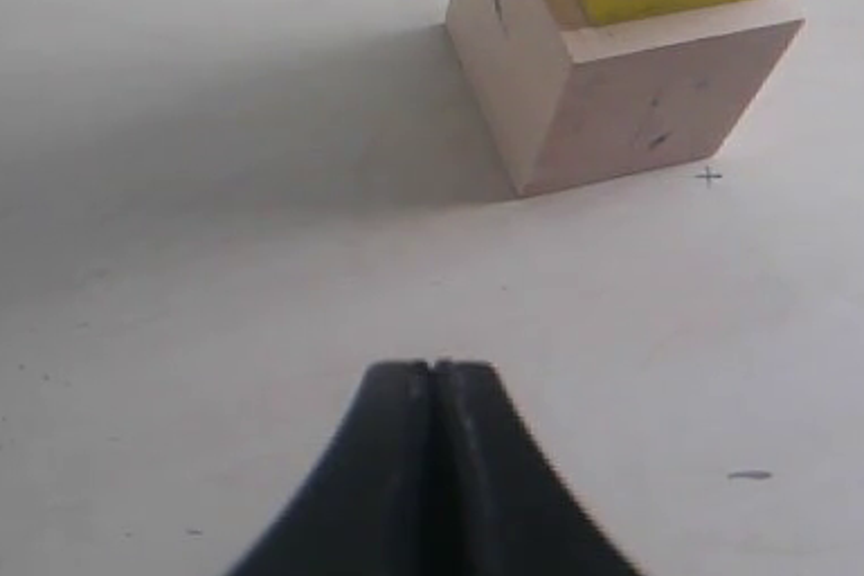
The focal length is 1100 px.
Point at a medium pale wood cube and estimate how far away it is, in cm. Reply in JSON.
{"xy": [586, 104], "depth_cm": 33.5}
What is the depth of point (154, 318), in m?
0.33
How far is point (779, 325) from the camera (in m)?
0.36
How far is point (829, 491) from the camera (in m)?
0.34
